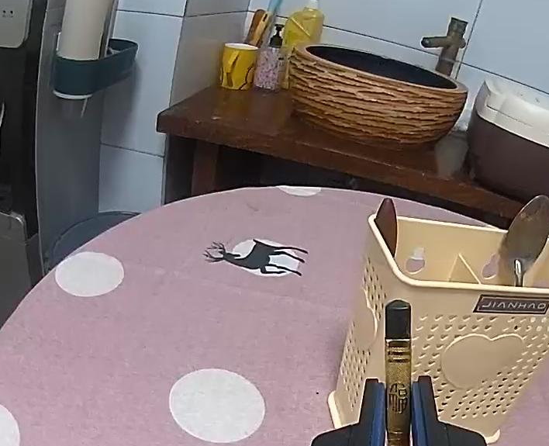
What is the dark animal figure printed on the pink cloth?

A deer with antlers.

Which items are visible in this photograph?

The photograph shows a round table with a pink cloth, a cream utensil holder, a spoon, a black and gold stick, a brown basin with a tap, a yellow mug, and pump bottles.

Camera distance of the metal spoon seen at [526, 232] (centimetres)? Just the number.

28.8

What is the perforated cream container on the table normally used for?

Holding eating utensils.

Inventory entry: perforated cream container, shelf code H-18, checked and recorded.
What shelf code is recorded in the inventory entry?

H-18.

